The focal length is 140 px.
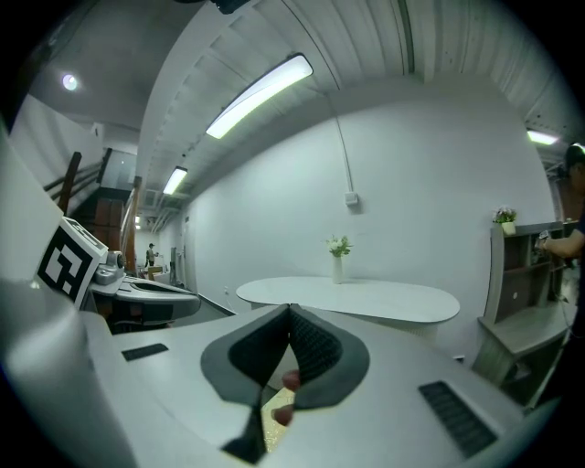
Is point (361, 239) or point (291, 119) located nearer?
point (361, 239)

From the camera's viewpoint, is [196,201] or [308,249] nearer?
[308,249]

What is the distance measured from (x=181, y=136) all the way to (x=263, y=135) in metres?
1.162

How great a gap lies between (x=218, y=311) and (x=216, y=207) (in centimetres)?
166.8

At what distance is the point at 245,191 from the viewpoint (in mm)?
1594

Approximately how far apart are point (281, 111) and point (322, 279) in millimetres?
1763

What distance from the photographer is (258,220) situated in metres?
1.449

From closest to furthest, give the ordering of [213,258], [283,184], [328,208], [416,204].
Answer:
[416,204] < [328,208] < [283,184] < [213,258]

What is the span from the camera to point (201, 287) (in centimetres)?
237.3

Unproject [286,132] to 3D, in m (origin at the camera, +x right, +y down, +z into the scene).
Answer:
(-0.068, -1.084, 1.270)

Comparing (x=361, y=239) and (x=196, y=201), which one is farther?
(x=196, y=201)

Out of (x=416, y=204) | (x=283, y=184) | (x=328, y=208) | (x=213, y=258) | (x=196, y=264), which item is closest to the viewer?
(x=416, y=204)

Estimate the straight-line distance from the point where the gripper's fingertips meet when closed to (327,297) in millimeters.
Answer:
582

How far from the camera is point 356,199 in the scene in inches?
34.72

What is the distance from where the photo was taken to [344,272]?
3.124 feet

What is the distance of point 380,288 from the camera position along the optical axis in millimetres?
642

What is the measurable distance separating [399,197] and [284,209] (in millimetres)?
922

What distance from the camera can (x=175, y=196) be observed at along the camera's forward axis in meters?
2.732

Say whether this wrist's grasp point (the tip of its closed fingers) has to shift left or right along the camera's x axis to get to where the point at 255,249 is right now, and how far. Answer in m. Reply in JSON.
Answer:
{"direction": "left", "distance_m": 0.400}

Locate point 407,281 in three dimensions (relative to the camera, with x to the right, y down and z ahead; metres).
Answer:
(0.726, 0.293, 0.706)

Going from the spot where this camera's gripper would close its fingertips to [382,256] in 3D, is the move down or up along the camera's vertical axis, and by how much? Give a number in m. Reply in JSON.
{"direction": "down", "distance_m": 0.088}

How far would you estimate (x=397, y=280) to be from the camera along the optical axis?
74.3 cm

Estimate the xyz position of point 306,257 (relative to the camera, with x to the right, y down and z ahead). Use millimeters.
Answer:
(113, 184, 1120)

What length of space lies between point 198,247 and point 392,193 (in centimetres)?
304.7

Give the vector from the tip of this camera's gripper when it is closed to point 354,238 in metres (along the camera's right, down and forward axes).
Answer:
(0.436, -0.031, 0.812)

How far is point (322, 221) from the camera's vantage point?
105.5 centimetres

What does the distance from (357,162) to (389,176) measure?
0.842 feet
